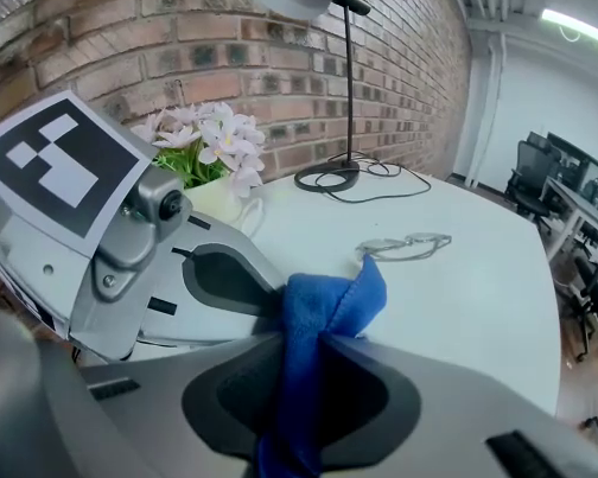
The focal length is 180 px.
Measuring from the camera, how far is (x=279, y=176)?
45.4cm

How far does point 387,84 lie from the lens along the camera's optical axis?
21.11 inches

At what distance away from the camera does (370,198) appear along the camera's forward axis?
334mm

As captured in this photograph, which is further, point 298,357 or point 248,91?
point 248,91

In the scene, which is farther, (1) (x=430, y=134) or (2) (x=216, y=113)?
(1) (x=430, y=134)

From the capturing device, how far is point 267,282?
0.13 m

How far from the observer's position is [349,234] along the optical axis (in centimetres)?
25.4

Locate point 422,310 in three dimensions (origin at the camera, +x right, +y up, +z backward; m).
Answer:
(0.124, -0.072, -0.150)

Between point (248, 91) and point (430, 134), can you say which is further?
point (430, 134)

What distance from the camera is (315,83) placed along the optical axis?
37.6cm

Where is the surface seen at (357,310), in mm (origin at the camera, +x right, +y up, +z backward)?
(40, -49, -113)

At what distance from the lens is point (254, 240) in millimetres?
257

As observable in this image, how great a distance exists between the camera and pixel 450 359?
107 millimetres

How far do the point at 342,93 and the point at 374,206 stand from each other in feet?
1.32

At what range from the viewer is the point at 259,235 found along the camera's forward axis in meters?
0.27

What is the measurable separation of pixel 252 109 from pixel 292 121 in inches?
4.39

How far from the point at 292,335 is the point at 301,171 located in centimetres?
41.8

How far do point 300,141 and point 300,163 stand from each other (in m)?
0.06

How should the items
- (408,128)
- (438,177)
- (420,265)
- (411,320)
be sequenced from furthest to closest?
(438,177)
(408,128)
(420,265)
(411,320)

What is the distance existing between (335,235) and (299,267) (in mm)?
77

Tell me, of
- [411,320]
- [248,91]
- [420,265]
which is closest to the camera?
[411,320]

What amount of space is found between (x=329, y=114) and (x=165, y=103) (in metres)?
0.41

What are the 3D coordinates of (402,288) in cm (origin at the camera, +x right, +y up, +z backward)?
(11.2, -5.4, -17.3)
